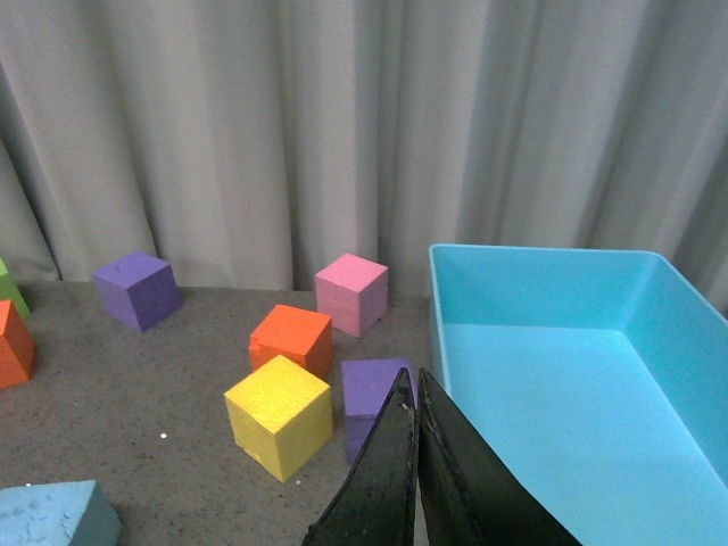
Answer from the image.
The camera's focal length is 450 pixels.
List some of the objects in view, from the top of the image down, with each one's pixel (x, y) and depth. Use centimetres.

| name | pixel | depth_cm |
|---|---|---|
| gray curtain | [263, 143] | 50.8 |
| green cube | [8, 289] | 51.0 |
| purple cube | [139, 290] | 50.1 |
| pink cube | [353, 290] | 48.5 |
| orange cube | [304, 337] | 41.1 |
| orange cube | [17, 349] | 43.8 |
| blue plastic bin | [598, 379] | 45.4 |
| purple cube | [367, 382] | 36.3 |
| yellow cube | [280, 414] | 33.3 |
| light blue cube | [80, 513] | 27.1 |

